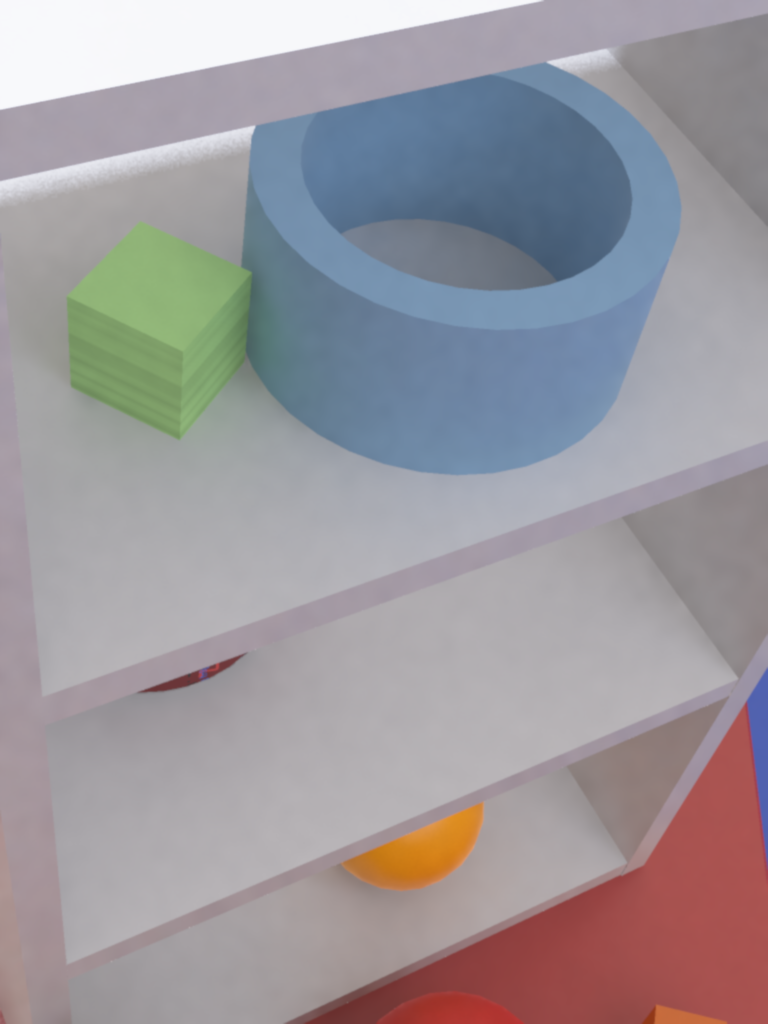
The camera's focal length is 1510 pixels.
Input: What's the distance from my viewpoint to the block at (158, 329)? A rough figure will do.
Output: 33 cm
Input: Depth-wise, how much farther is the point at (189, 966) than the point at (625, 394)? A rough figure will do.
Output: 19 cm
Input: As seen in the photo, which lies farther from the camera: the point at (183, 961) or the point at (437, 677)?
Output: the point at (183, 961)
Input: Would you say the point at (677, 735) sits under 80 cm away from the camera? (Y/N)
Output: Y
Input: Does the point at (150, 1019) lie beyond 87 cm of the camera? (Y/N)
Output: N
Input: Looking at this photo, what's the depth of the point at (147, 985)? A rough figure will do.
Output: 56 cm
